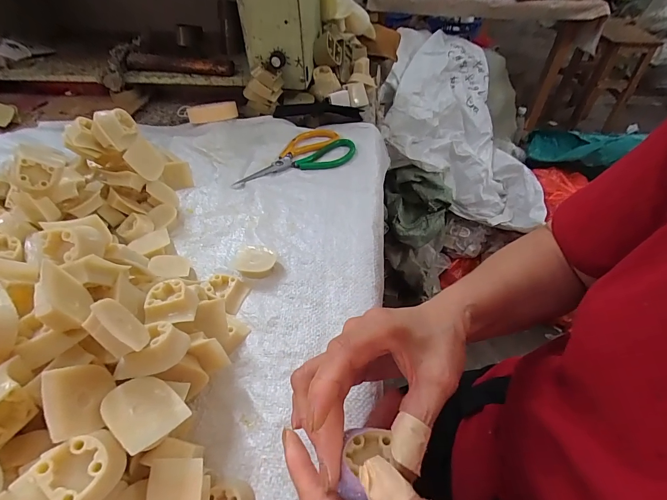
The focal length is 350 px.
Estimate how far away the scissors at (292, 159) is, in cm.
54.0
